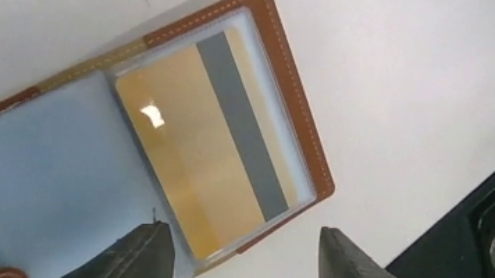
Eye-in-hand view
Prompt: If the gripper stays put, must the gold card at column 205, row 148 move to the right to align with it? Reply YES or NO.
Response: YES

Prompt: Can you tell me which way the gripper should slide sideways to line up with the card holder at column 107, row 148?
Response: left

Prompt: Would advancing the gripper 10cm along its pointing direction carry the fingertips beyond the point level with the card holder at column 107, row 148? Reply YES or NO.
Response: YES

